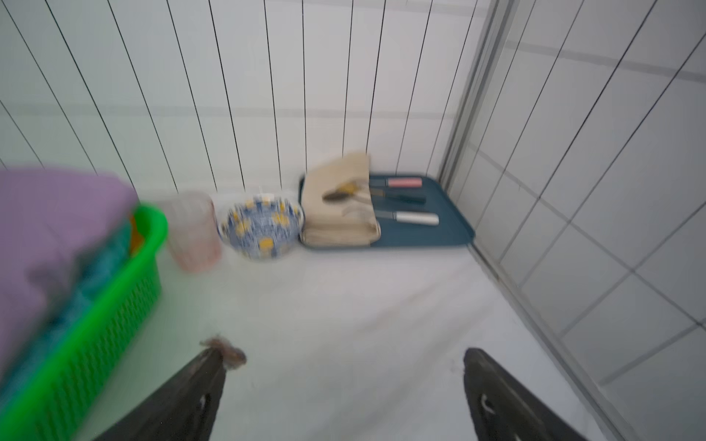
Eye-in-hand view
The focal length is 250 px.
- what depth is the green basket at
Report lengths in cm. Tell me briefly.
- 22.0 centimeters or so.
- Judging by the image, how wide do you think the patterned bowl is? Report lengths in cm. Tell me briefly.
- Roughly 11.9 centimeters.
